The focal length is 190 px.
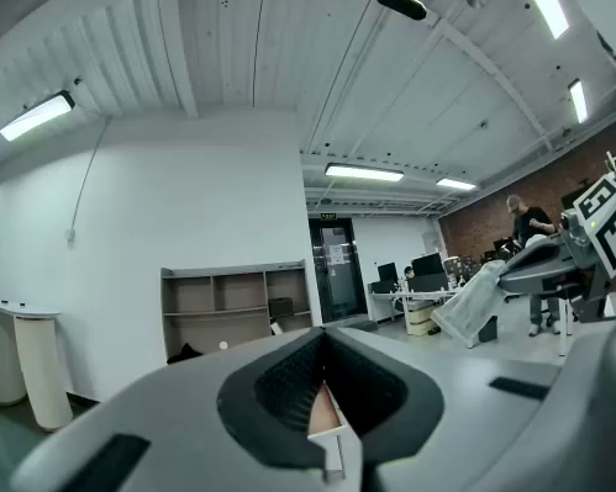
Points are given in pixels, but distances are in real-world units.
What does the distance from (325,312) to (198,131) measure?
162.40 inches

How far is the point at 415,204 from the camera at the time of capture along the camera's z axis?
4682 millimetres

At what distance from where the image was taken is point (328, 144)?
7.770 ft

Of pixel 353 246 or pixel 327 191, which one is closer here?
pixel 327 191

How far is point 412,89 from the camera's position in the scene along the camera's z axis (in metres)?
1.464

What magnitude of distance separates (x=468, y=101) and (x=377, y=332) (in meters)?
4.383

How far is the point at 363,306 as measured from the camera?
4429 mm

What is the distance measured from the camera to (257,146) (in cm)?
149.1

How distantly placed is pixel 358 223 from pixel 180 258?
4.254 meters

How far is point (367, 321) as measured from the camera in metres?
4.151

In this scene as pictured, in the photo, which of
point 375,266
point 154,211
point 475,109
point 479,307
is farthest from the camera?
point 375,266

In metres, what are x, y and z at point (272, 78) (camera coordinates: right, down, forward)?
(-0.361, -1.561, 1.342)

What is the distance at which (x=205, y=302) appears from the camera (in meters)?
1.112

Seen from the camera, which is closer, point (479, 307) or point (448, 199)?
point (479, 307)

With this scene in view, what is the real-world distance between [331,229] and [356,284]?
153.0 cm

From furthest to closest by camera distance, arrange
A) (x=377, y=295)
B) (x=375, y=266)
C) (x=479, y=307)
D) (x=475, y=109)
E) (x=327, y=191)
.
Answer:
(x=375, y=266), (x=377, y=295), (x=327, y=191), (x=475, y=109), (x=479, y=307)

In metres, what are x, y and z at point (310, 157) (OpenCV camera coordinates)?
(0.026, -1.297, 2.527)

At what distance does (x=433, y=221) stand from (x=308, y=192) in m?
4.698

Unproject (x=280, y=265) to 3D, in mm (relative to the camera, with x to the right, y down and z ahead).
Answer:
(-189, 138, 1282)

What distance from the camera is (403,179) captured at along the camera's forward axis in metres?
3.420

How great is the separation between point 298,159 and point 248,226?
0.756 metres

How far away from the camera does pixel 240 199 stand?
4.403 feet
